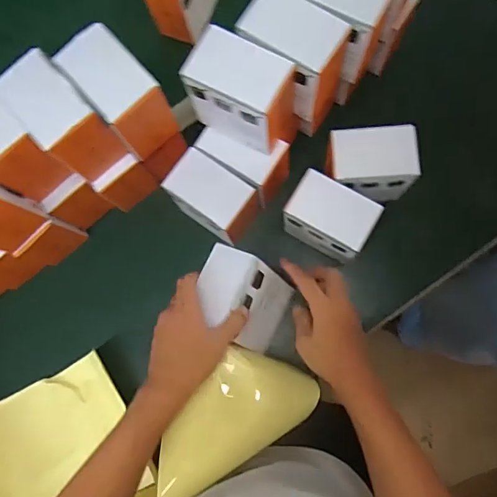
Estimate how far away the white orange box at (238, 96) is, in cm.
51.1
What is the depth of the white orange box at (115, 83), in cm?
50.7
